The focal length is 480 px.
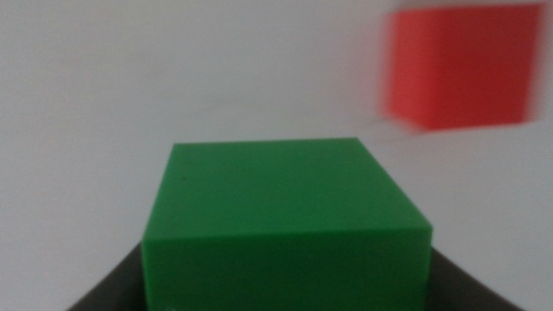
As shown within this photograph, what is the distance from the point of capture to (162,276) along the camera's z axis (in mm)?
83

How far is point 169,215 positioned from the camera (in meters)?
0.088

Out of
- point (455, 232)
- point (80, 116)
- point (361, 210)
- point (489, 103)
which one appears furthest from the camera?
point (455, 232)

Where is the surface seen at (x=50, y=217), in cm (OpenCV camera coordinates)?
(-11.1, 3.0, 23.3)

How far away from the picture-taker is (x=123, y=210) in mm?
237

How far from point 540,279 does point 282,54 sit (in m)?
0.200

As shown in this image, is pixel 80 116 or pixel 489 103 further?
pixel 80 116

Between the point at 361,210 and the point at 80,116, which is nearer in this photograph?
the point at 361,210

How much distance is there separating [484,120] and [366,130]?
0.200 ft

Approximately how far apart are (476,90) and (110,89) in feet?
0.527

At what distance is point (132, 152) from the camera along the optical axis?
9.07 inches

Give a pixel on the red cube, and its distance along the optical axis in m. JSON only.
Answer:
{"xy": [465, 64], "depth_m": 0.191}

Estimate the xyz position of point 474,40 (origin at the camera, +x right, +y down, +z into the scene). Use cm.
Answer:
(7.7, -4.5, 18.8)

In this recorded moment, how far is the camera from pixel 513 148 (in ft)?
0.851

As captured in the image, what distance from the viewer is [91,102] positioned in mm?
222

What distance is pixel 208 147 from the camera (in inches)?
5.07

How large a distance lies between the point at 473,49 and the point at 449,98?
0.83 inches

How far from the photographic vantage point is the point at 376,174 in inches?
4.48
